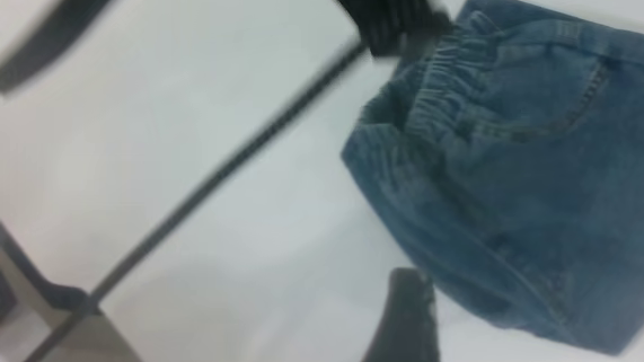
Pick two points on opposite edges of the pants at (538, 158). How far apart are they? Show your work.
Physical span ≈ 23.7 cm
Edges: (493, 323), (577, 18)
Apparent span = √((577 − 493)² + (323 − 18)²) = 316 px
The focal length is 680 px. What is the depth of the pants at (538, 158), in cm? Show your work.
Distance from the camera = focal length × physical span ÷ apparent span = 680 × 23.7 ÷ 316 = 51.0 cm
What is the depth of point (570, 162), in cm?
47.8
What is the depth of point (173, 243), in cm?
64.4
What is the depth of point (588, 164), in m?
0.473
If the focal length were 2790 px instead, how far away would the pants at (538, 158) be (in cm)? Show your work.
Distance from the camera = focal length × physical span ÷ apparent span = 2790 × 23.7 ÷ 316 = 209.2 cm
